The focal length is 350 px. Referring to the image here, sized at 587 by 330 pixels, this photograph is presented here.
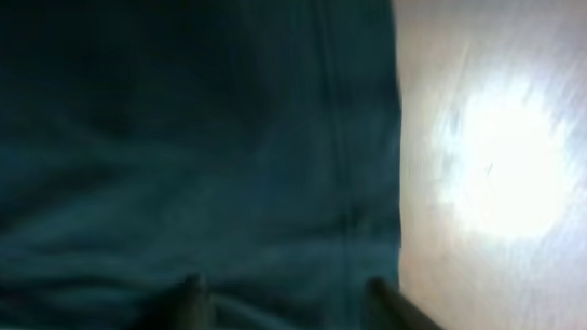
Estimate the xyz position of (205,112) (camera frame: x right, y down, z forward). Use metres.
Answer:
(-0.034, -0.020, 0.133)

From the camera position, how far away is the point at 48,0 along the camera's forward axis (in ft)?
0.37

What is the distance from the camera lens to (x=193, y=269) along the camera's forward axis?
17.8 cm

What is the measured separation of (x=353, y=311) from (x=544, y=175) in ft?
0.37

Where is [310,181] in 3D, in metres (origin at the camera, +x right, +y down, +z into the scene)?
(0.007, 0.007, 0.147)

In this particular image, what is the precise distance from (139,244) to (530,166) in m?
0.18

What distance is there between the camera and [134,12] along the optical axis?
0.12 meters

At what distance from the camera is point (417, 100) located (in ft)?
0.42

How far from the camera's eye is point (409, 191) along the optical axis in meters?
0.15

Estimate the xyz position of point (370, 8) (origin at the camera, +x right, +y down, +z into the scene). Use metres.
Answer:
(0.025, -0.050, 0.112)

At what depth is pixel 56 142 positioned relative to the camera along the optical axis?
14.3cm

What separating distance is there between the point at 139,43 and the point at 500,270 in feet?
0.61

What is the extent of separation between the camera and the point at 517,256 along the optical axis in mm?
164

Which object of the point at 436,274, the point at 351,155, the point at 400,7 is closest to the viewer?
the point at 400,7

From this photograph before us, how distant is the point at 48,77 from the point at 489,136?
168 mm

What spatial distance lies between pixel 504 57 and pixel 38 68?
0.543ft

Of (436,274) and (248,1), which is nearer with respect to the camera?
(248,1)

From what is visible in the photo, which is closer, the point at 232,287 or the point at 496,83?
the point at 496,83

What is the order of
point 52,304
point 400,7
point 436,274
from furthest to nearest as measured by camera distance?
point 52,304, point 436,274, point 400,7

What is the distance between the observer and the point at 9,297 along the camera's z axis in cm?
19.8

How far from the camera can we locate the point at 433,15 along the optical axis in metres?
0.11

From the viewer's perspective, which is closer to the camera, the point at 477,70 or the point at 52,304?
the point at 477,70
